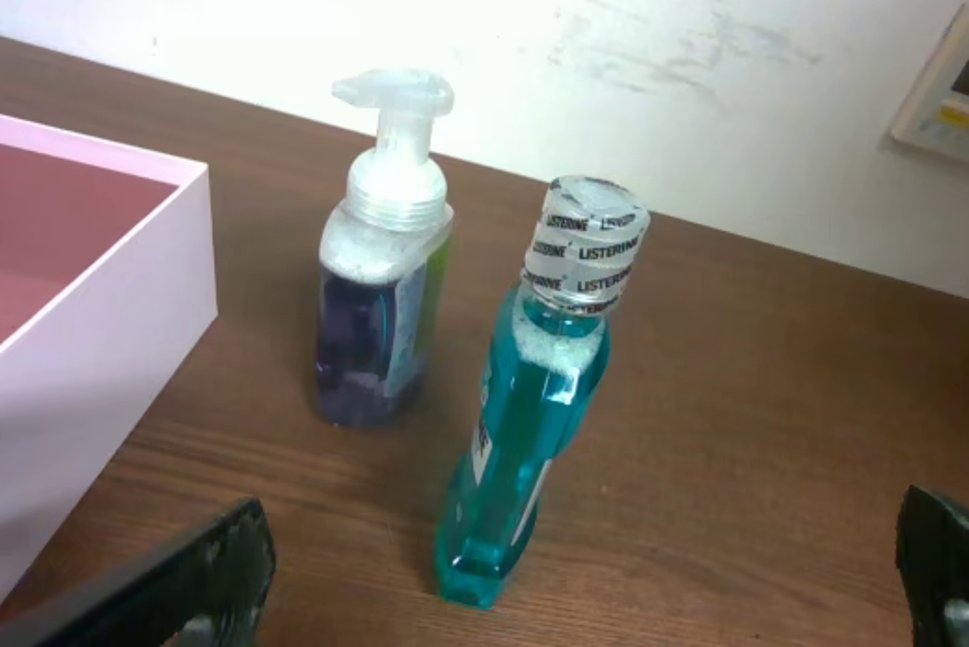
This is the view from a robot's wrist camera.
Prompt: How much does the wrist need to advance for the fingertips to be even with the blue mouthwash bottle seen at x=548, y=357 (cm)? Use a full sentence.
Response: The forward offset of the blue mouthwash bottle seen at x=548, y=357 from the gripper's fingertips along the tool axis is 8.9 centimeters.

